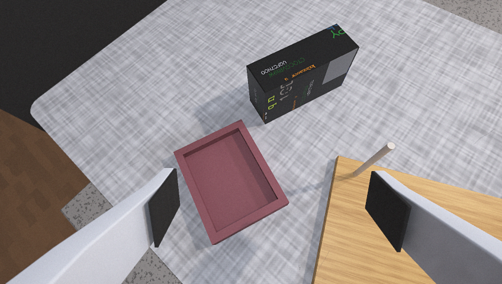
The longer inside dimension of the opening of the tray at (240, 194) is 7 centimeters.
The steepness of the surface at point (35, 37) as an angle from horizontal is 90°.
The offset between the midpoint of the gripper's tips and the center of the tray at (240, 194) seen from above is 4 centimeters.
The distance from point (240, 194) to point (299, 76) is 11 centimeters.
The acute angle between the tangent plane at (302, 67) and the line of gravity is 90°.
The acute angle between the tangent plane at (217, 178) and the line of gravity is 90°.
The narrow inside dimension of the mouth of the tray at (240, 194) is 6 centimeters.
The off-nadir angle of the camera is 23°.
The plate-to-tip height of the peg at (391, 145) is 7 centimeters.
